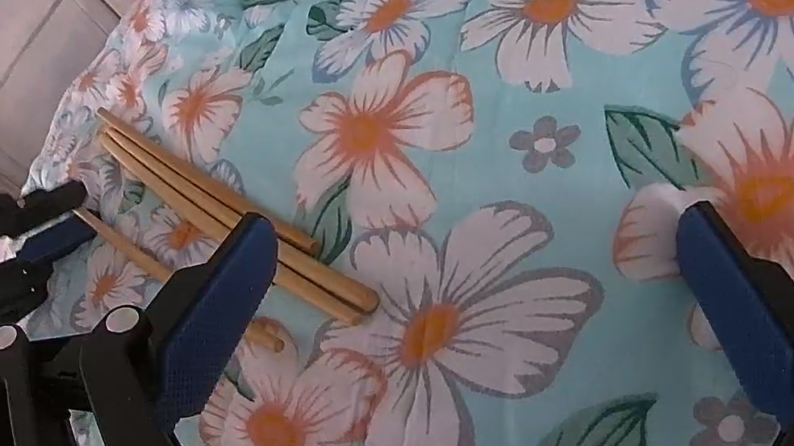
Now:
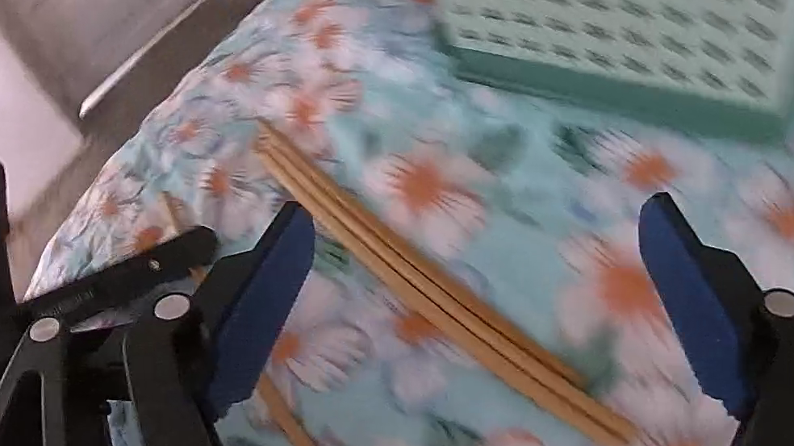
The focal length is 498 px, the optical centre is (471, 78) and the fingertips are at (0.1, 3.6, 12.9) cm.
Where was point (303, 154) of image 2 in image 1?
[125, 123]
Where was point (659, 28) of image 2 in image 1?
out of view
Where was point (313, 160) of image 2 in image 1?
[131, 124]
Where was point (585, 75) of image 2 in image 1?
out of view
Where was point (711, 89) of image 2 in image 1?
out of view
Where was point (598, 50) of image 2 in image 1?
out of view
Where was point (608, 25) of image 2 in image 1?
out of view
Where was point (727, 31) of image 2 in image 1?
out of view
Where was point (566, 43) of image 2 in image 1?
out of view
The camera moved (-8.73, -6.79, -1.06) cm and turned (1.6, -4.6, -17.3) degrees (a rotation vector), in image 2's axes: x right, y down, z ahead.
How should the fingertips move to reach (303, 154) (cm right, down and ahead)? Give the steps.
In image 1: (125, 123)
Lens distortion: too large to triangulate
Depth by eye ≈ 26.4 cm
Right of the camera ≈ -9.4 cm
Down from the camera ≈ 4.2 cm
From the fingertips = (right, down, depth) − fingertips = (-9.4, 4.2, 26.4) − (0.1, 3.6, 12.9) = (-9.5, 0.6, 13.5) cm
If I closed now, would that point be between the fingertips? no
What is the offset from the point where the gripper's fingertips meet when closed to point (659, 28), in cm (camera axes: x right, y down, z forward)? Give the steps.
In image 1: out of view, so can't triangulate
Depth by eye ≈ 19.9 cm
Right of the camera ≈ 7.9 cm
Down from the camera ≈ -2.1 cm
From the fingertips = (right, down, depth) − fingertips = (7.9, -2.1, 19.9) − (0.1, 3.6, 12.9) = (7.8, -5.7, 7.0) cm
If I closed now, would that point be between the fingertips? no
